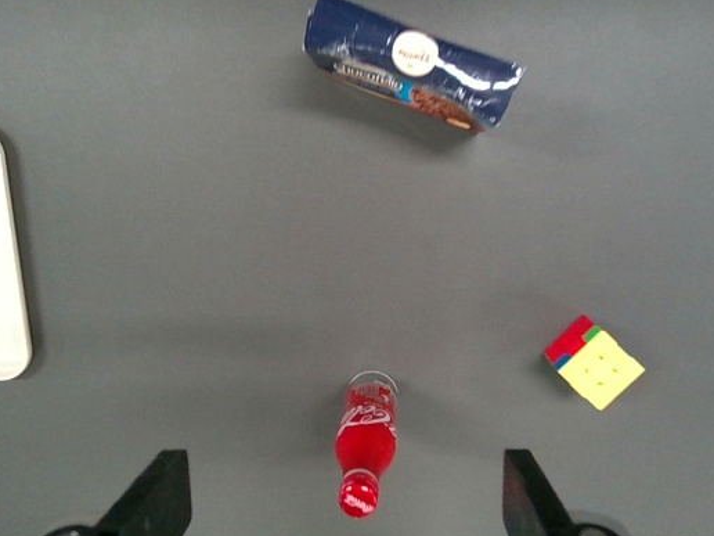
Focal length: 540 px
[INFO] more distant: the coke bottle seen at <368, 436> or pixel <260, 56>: pixel <260, 56>
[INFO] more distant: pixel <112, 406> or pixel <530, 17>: pixel <112, 406>
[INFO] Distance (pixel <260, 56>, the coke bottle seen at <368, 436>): 35.6 cm
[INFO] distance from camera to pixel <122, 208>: 53.7 cm
